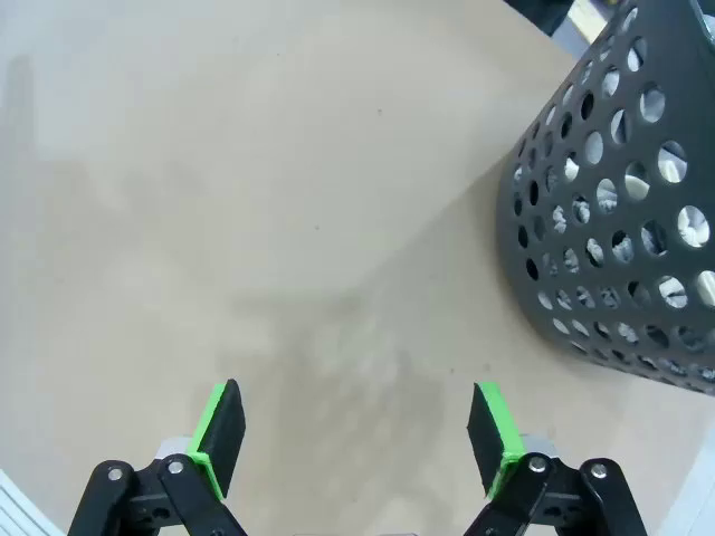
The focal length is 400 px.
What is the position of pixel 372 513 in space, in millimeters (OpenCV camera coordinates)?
(10, 156, 236)

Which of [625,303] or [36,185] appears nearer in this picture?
[625,303]

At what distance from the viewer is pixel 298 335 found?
24.2 centimetres

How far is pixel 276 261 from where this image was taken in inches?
9.64

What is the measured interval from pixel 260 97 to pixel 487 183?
0.565 ft

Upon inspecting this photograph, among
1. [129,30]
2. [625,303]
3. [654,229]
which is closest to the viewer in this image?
[654,229]

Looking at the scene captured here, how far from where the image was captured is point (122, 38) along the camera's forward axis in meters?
0.243

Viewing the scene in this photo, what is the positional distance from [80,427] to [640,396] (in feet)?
1.441

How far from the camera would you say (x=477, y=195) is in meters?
0.274

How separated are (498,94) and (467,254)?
0.460 ft

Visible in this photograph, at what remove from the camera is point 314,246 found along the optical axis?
25.0 cm

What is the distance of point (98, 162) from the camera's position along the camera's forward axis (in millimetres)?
231

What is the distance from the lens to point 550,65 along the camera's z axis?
1.007 ft

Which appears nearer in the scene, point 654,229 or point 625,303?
point 654,229

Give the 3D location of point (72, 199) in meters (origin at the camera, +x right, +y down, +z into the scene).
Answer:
(-0.195, -0.054, 0.225)

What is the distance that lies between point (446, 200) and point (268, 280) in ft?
0.428

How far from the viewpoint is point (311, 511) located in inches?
9.03
